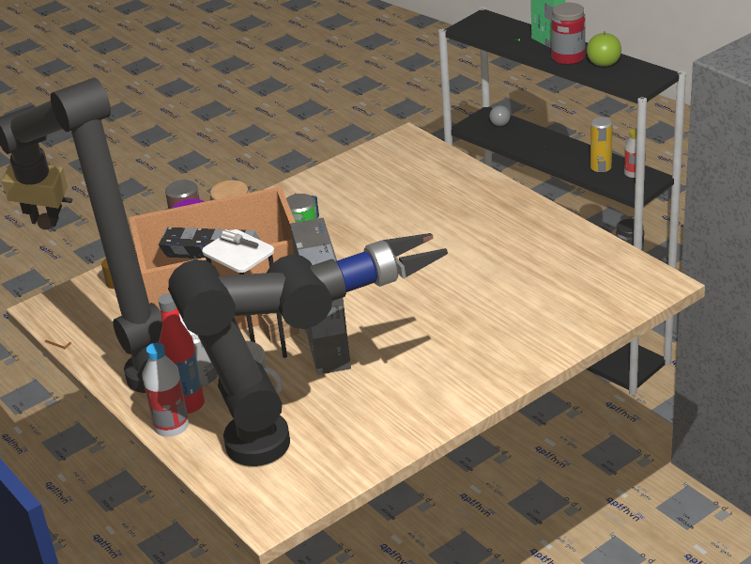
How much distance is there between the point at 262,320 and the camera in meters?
2.721

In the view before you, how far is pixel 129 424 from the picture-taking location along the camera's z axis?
2560 mm

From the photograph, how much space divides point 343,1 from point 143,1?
33.77 inches

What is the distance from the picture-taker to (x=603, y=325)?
2.682 m

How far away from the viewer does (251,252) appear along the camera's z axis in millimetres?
2534

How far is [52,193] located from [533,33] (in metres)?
1.403

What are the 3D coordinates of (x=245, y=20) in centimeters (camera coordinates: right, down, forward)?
(-52.6, -105.7, 588.8)

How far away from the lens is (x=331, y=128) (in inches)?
201.50

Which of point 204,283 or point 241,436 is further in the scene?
point 241,436

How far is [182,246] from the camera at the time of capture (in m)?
2.746

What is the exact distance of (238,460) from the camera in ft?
8.018

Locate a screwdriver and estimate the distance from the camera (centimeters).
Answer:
(236, 238), 254.4 centimeters

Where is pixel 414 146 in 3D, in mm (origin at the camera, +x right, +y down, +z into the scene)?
(87, -304, 3260)

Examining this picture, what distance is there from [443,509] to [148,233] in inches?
45.47

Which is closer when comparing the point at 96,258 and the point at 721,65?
the point at 721,65

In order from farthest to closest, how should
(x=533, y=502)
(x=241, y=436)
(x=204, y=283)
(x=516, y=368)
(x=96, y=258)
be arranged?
(x=96, y=258), (x=533, y=502), (x=516, y=368), (x=241, y=436), (x=204, y=283)

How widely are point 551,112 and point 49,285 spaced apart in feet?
6.012

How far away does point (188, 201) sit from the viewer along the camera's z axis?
2.911m
